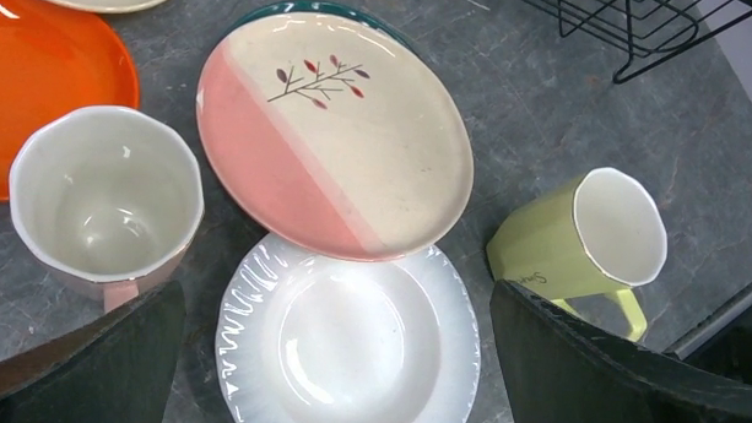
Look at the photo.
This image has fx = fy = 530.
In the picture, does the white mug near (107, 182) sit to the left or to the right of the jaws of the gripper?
left
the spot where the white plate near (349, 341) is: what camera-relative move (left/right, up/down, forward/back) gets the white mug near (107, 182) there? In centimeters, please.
right by 13.7, down by 10.5, forward by 7.1
